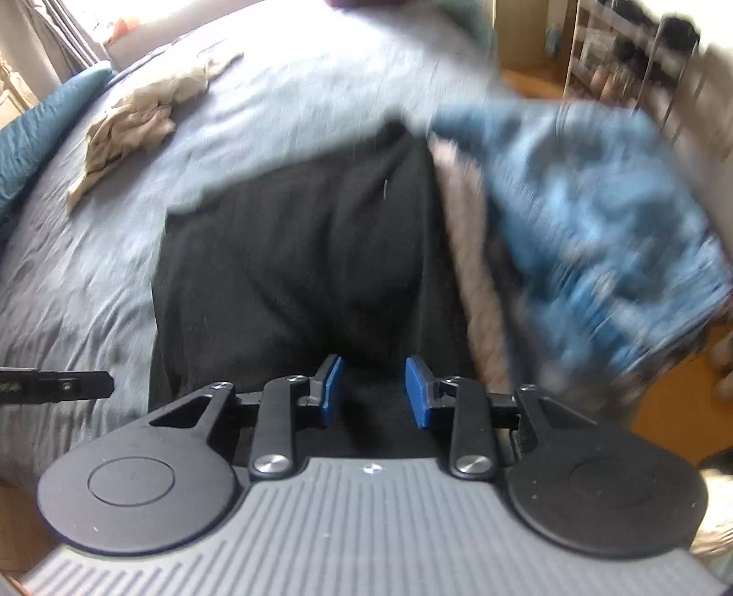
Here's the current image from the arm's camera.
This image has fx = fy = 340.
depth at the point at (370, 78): 24.3in.
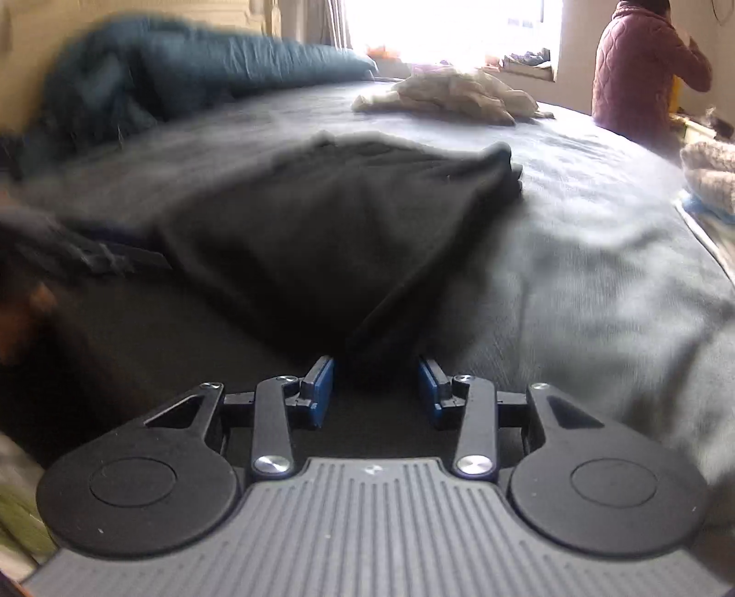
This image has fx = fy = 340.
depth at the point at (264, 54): 40.2in.
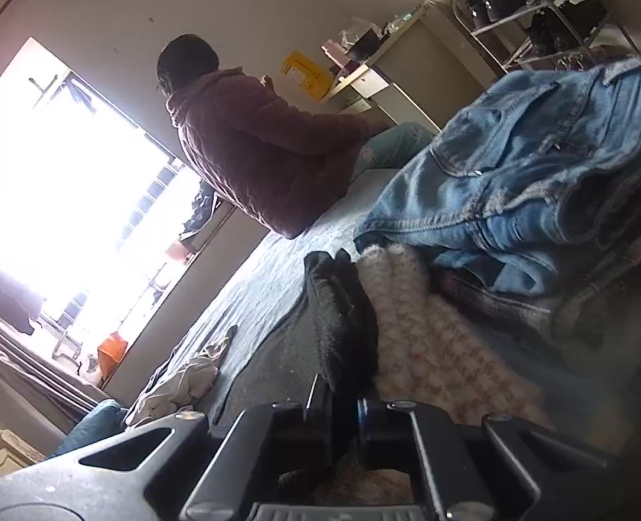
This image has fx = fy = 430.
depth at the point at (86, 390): 88.9in.
